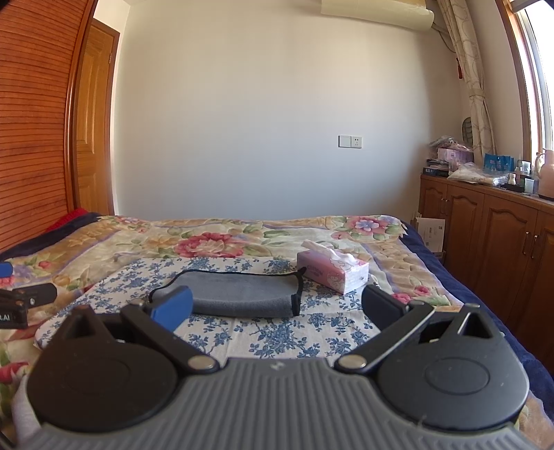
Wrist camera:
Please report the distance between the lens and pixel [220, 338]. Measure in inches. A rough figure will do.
That's 14 in.

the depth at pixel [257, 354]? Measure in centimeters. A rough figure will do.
Maybe 34 cm.

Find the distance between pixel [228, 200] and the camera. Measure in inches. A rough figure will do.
72 in or so.

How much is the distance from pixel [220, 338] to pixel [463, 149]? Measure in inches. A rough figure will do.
They're about 68 in apart.

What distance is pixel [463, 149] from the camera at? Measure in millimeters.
1298 mm or so.

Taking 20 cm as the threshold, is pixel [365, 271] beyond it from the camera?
Yes.

